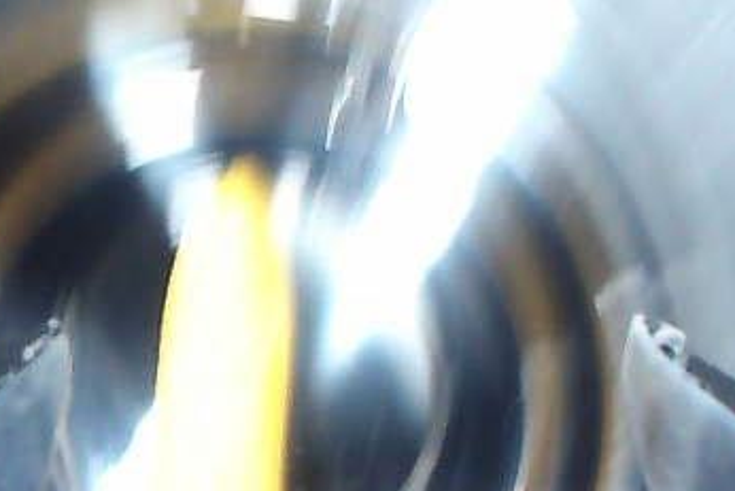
required lateral move for the orange-yellow toy corn at <213, 434>: left
the orange-yellow toy corn at <213, 434> z distance from camera: 11 inches
vertical error from the tool axis to the orange-yellow toy corn at <213, 434>, wrist view: down 4 inches
